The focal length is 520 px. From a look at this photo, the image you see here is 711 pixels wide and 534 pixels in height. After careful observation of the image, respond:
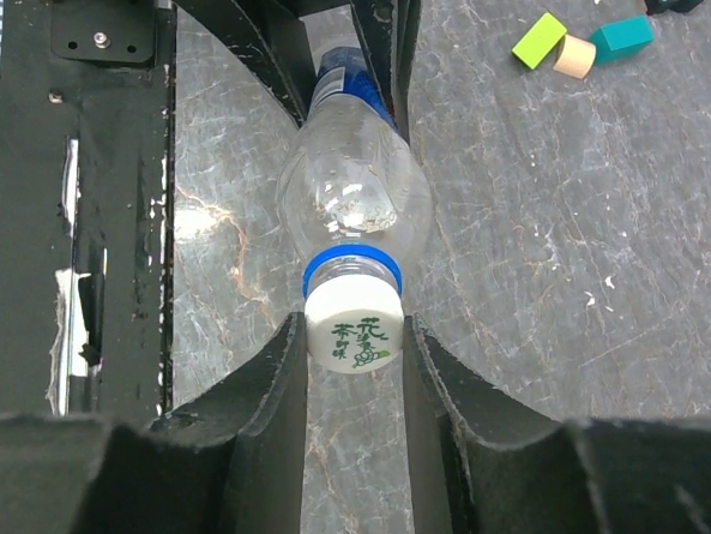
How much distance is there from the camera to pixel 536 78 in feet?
1.480

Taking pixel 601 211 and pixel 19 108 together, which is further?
pixel 601 211

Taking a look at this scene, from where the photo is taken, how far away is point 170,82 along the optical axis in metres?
0.393

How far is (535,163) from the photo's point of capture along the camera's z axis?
17.21 inches

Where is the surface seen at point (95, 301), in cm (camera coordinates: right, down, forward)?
(-17.8, 2.4, 35.6)

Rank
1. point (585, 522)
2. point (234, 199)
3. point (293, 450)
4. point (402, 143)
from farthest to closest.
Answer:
point (234, 199), point (402, 143), point (293, 450), point (585, 522)

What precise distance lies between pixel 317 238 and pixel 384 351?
0.050 m

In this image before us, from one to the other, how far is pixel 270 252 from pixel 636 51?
0.380 metres

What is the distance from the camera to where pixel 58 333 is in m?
0.345

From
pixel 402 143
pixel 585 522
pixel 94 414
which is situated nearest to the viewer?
pixel 585 522

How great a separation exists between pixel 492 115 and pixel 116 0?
1.005 feet

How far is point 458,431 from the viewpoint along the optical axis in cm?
6.8

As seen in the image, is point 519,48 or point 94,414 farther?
point 519,48

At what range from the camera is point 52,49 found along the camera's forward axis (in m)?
0.370

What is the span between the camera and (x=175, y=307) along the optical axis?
366 mm

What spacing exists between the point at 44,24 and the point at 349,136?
31.8cm

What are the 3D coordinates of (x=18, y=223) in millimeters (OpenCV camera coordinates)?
(-228, -29, 352)

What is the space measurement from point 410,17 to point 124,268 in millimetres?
252

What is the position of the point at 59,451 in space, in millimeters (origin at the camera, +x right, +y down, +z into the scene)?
(-19, 12, 34)

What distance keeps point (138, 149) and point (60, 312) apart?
0.126 meters

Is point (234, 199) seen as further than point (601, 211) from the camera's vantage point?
No

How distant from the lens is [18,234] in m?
0.351

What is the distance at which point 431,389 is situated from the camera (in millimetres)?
90
